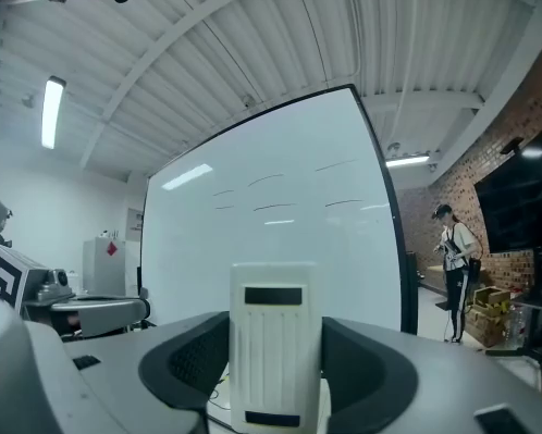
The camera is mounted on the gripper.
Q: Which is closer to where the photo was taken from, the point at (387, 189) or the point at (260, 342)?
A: Should be the point at (260, 342).
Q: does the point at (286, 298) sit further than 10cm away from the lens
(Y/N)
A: N.
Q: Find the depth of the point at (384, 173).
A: That's 36.0cm.
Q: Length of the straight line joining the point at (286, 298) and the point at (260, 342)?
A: Looks like 2.7cm.
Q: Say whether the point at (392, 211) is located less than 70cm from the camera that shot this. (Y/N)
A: Y.
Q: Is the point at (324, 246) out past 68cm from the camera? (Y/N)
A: N.
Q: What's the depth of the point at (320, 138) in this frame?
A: Looks like 46.2cm.
